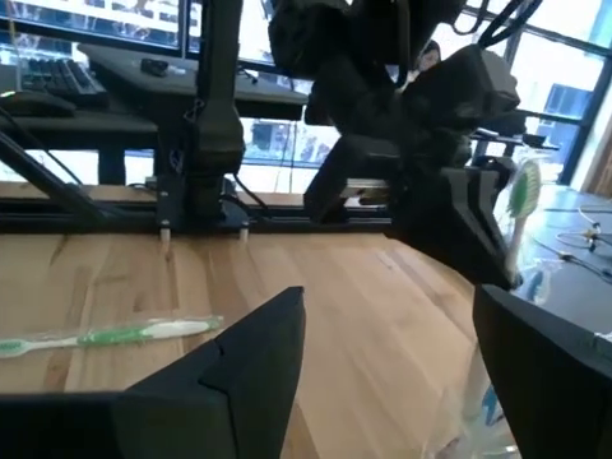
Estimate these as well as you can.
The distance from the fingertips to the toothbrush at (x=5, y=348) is 38.6 centimeters.
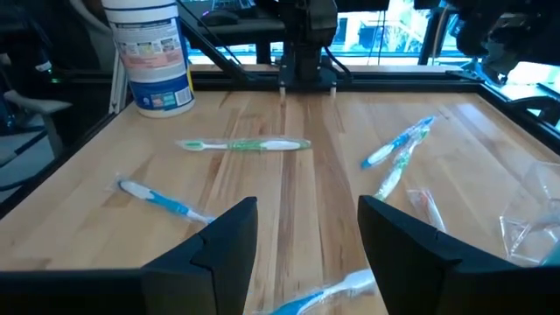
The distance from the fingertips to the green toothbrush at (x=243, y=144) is 33.3 centimeters.
